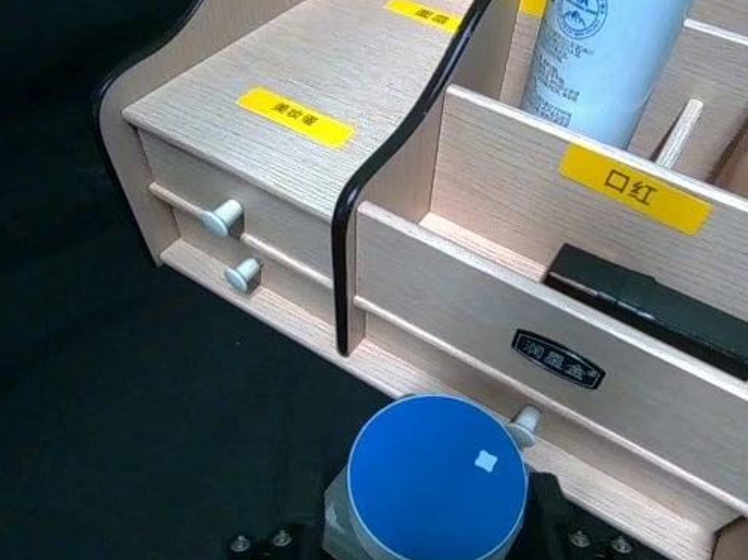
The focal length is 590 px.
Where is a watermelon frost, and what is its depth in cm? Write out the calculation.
Pixel: (437, 485)
Endpoints: (347, 458), (509, 546)
Span in the image = √((509 − 347)² + (546 − 458)²) = 184 px
Real span ≈ 5.3 cm
Depth = focal length × real span / span in the image = 590 × 5.3 / 184 = 17.0 cm
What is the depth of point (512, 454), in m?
0.179
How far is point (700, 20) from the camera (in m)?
0.252
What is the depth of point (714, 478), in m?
0.185
